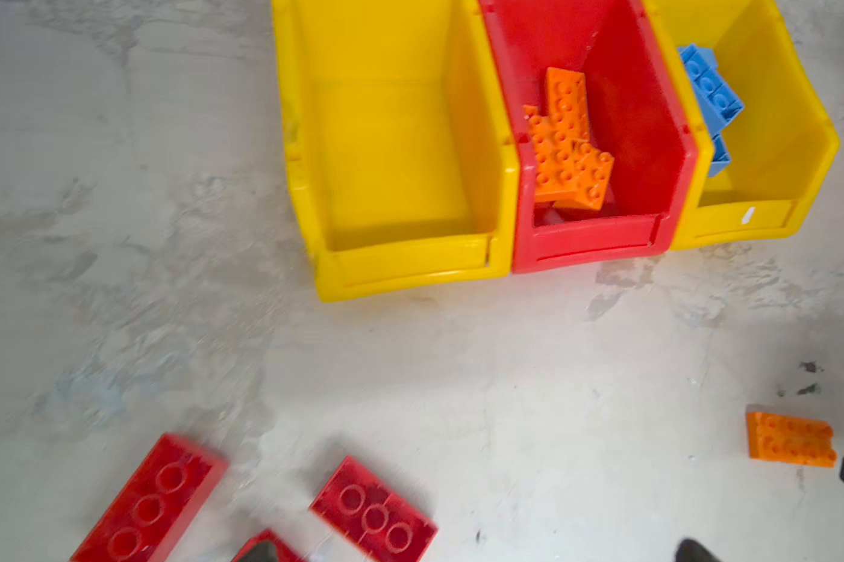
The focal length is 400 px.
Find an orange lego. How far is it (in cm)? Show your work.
Position in the image: (784, 438)
Edges: (789, 462), (794, 417)
Apparent size = √((794 - 789)² + (462 - 417)²) = 45 px
Physical size ≈ 3.1 cm
Distance from the camera = focal length × physical size / apparent size = 400 × 3.1 / 45 = 27.6 cm
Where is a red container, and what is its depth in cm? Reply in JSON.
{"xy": [575, 24], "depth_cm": 30.4}
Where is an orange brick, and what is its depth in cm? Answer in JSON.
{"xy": [551, 145], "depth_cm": 29.1}
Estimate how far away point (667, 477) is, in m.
0.280
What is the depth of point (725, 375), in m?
0.310
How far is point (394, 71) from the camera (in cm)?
30.4
